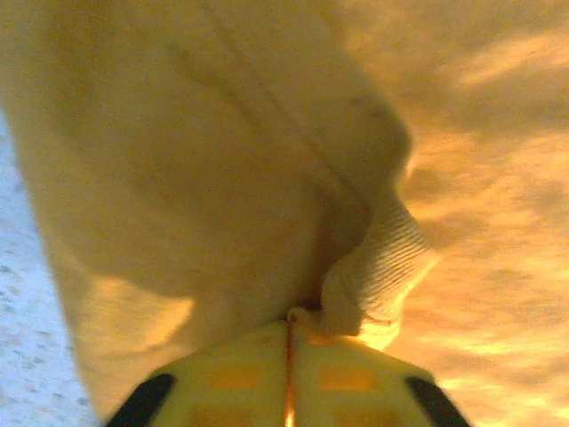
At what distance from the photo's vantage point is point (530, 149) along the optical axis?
0.274ft

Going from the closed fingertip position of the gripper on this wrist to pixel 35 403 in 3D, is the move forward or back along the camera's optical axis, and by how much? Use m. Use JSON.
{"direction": "forward", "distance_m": 0.029}

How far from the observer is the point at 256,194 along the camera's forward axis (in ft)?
0.30

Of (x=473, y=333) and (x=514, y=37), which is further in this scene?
(x=473, y=333)

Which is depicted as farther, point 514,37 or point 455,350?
point 455,350

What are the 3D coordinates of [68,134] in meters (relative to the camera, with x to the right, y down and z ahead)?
(-0.056, -0.020, 0.089)

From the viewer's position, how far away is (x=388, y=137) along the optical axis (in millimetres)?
83

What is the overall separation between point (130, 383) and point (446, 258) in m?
0.10

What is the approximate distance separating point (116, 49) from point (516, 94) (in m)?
0.10

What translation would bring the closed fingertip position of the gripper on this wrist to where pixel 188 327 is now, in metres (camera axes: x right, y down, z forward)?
(-0.030, 0.000, 0.011)

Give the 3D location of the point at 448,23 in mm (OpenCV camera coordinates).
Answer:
(37, -43, 78)

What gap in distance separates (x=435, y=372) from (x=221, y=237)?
0.245 ft

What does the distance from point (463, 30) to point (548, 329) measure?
8.3 cm

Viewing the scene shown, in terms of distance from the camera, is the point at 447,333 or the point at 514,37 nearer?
the point at 514,37

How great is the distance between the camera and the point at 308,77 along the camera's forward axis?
0.08 metres

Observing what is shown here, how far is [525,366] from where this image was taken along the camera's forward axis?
3.93 inches

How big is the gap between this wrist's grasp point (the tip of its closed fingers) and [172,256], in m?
0.04

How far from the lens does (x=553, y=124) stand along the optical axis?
8.2cm

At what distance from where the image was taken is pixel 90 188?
0.09 meters

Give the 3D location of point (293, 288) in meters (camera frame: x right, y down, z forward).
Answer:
(0.003, 0.020, 0.094)

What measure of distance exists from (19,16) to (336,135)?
8.1cm

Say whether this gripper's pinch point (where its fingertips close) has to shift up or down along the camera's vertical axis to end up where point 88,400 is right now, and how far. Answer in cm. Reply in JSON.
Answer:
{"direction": "down", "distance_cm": 3.1}

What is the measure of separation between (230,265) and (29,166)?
62 mm

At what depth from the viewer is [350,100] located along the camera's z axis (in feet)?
0.27

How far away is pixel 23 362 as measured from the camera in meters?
0.12
